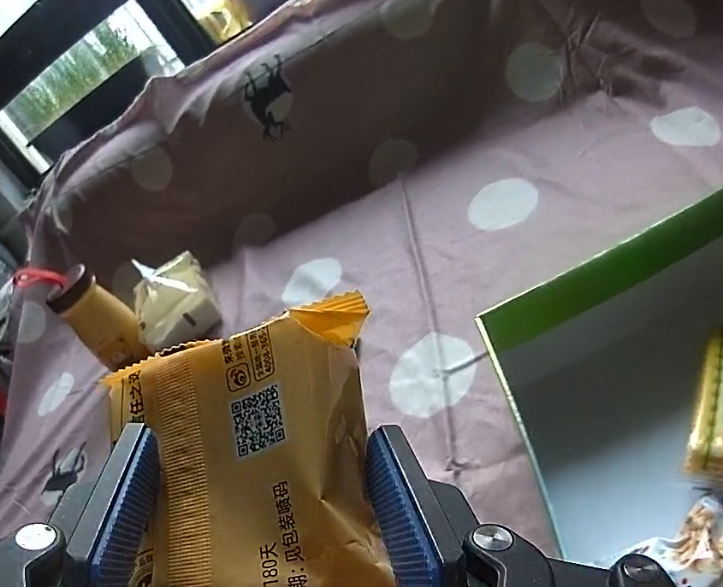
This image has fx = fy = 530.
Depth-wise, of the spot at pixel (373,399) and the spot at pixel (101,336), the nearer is the spot at pixel (373,399).
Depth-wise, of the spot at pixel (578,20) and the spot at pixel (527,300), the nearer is the spot at pixel (527,300).
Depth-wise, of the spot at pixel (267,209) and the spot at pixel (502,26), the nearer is the spot at pixel (502,26).
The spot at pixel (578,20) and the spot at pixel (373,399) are 0.455 m apart.
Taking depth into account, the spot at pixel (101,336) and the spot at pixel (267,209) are 0.268 m apart.
